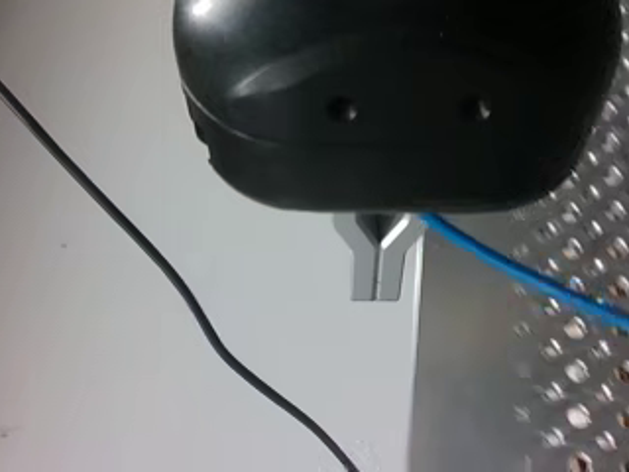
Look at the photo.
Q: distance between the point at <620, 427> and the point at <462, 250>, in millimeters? 106 mm
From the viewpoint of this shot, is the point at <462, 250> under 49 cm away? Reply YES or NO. YES
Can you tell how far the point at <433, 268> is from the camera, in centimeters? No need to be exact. 30 cm
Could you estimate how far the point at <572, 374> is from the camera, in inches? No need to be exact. 10 in
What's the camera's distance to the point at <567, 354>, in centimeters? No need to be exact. 26 cm
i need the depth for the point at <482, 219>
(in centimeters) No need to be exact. 31 cm
